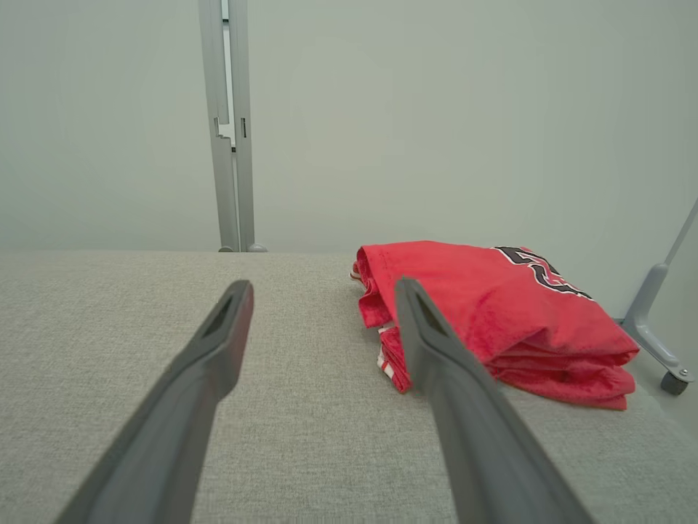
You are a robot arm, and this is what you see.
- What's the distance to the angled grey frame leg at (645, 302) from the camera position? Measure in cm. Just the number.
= 89.9
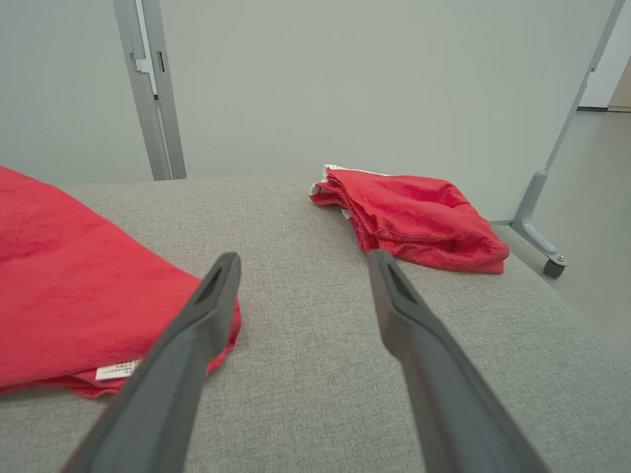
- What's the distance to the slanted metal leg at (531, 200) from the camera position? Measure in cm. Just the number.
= 94.0
